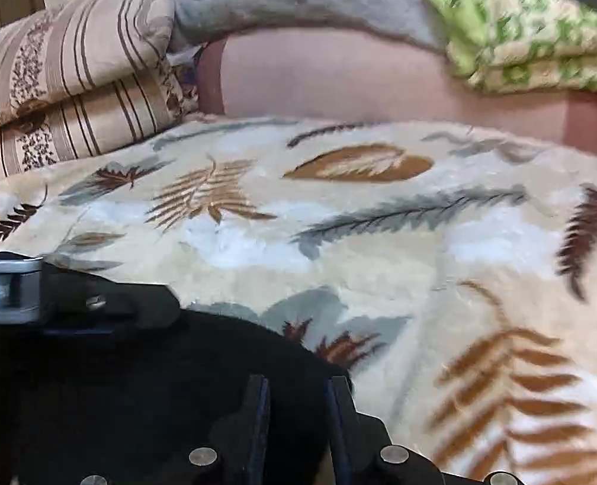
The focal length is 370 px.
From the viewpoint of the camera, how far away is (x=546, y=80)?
40.3cm

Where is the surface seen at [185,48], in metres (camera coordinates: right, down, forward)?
(-0.243, -0.436, 0.702)

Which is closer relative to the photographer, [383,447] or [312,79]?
[383,447]

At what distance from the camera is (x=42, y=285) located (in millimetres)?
93

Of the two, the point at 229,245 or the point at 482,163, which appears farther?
the point at 482,163

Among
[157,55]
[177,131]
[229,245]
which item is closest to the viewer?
[229,245]

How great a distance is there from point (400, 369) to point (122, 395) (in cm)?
13.9

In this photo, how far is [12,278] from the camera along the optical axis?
0.291 feet

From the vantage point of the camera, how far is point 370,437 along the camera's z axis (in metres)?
0.08

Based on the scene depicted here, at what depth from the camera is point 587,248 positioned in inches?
9.82

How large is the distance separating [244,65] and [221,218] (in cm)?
45.8

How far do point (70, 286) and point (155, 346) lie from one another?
59 millimetres

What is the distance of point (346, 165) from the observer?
1.324ft

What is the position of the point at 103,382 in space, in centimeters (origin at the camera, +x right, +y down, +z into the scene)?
(-9.2, 6.2, 14.4)

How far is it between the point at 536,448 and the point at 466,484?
10.8 cm

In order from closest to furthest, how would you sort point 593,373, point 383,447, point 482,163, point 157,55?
point 383,447 → point 593,373 → point 482,163 → point 157,55

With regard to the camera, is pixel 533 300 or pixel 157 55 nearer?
pixel 533 300

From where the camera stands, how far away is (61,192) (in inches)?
16.73

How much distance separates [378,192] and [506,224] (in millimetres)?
131

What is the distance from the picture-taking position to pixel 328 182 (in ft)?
1.22

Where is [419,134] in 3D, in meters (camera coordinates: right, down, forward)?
(0.170, -0.159, 0.489)

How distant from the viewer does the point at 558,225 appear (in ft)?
0.90

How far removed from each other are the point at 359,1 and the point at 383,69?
0.418 feet
